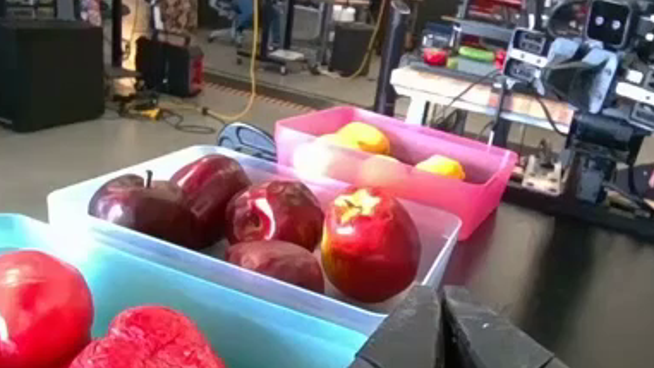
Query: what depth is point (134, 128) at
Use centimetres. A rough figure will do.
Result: Roughly 372 centimetres
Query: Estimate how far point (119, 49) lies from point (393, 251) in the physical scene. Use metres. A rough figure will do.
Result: Roughly 4.64 metres
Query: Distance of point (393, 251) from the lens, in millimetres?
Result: Roughly 400 millimetres
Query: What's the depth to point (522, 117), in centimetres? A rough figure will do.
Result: Roughly 169 centimetres
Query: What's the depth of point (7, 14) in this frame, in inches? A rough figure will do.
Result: Roughly 155 inches
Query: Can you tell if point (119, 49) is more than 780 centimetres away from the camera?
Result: No
